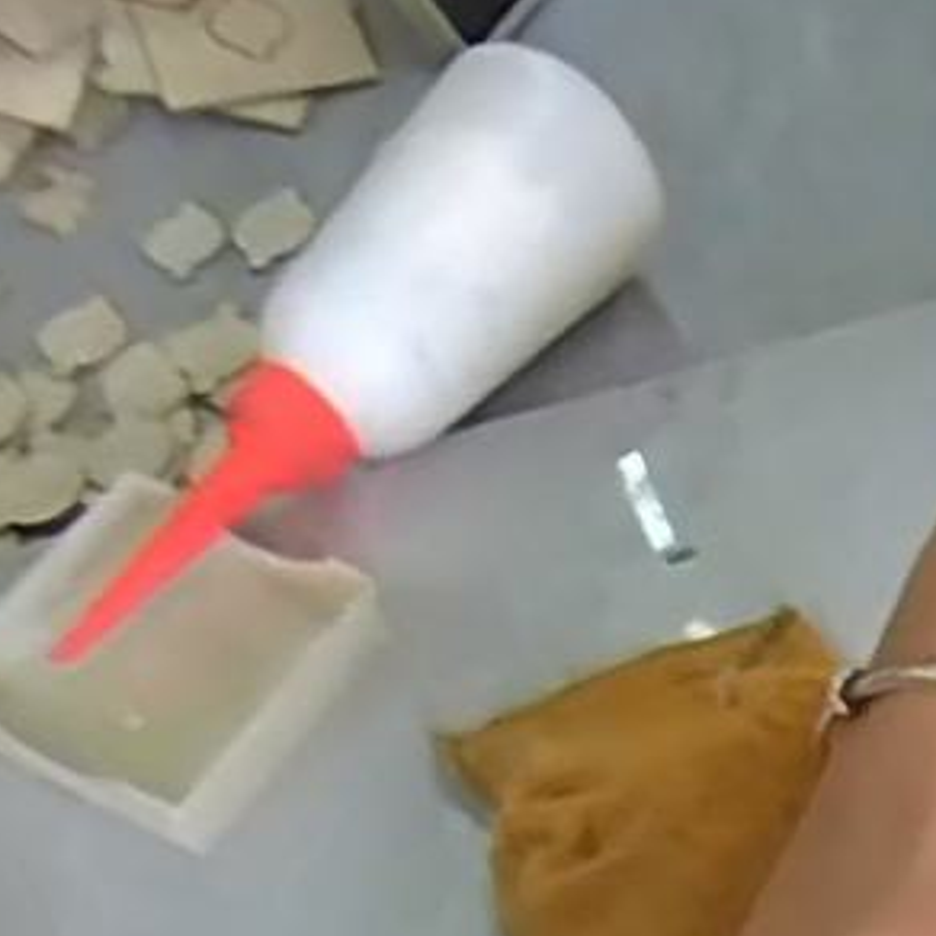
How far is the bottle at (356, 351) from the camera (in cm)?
45.9
